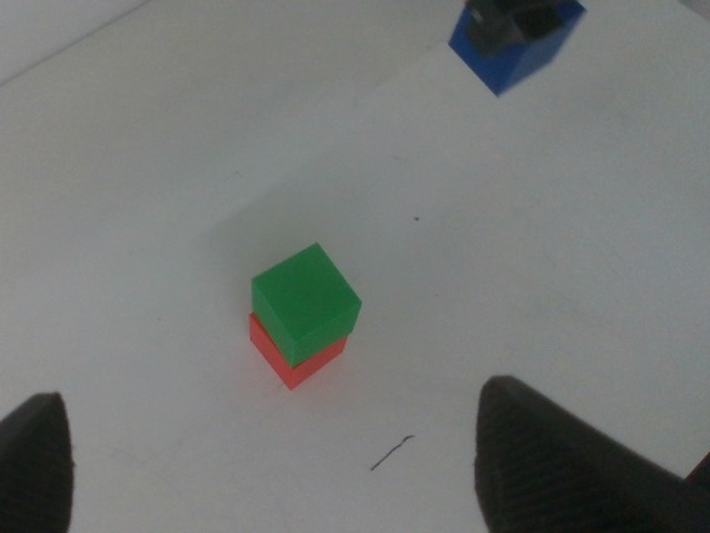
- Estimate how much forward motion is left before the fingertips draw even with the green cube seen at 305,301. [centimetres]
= 26.4
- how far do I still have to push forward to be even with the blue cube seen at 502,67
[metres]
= 0.282
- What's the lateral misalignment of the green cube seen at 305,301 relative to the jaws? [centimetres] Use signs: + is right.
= 2.5
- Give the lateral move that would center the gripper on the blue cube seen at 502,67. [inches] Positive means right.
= 5.1
